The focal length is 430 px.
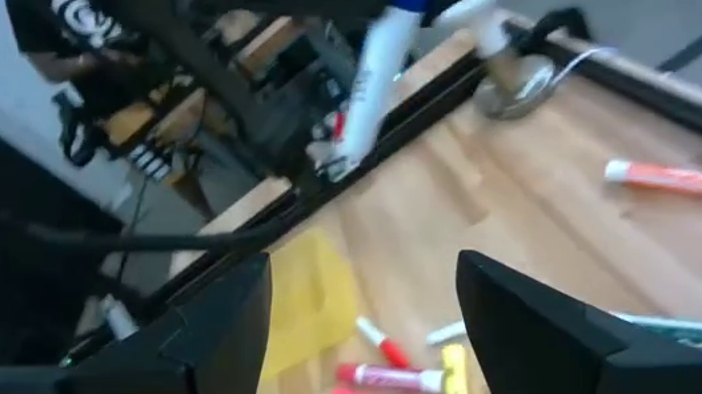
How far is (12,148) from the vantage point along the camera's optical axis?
9.990ft

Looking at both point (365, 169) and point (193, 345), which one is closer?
point (193, 345)

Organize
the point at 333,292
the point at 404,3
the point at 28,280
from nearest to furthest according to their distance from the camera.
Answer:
the point at 404,3 → the point at 333,292 → the point at 28,280

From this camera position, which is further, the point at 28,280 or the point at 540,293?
the point at 28,280

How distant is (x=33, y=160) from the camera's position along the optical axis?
3.16 meters

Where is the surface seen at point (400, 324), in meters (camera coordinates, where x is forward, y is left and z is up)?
(0.455, -0.051, -0.133)

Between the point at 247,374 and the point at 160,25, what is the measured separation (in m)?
0.50

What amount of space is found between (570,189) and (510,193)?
0.06 metres

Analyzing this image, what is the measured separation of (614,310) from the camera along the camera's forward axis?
0.35 m

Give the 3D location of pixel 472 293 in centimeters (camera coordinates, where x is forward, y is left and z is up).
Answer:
(9.9, -2.7, -2.2)

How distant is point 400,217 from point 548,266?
0.20 metres

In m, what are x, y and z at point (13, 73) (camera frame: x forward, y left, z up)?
(3.094, 2.515, 0.920)

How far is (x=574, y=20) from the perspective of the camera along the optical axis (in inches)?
22.40

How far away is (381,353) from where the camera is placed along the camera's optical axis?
44.5cm

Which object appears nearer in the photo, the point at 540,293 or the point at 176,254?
the point at 540,293

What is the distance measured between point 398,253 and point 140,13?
1.303 feet

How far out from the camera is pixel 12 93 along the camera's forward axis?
10.219ft

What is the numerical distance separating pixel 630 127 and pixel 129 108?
1772 millimetres

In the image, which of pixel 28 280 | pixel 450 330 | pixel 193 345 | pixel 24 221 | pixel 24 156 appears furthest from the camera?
pixel 24 156

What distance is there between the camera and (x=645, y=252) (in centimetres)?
36.2

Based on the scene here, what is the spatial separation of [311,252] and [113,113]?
5.086 ft

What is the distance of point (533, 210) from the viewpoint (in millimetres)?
449

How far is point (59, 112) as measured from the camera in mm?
1639
